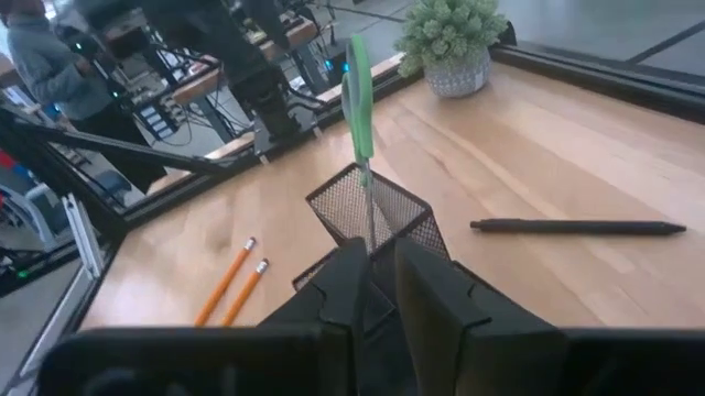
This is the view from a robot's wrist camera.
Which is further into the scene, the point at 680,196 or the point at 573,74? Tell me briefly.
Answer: The farther one is the point at 573,74.
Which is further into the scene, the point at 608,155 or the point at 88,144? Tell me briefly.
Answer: The farther one is the point at 88,144.
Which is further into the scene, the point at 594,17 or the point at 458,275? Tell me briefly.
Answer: The farther one is the point at 594,17.
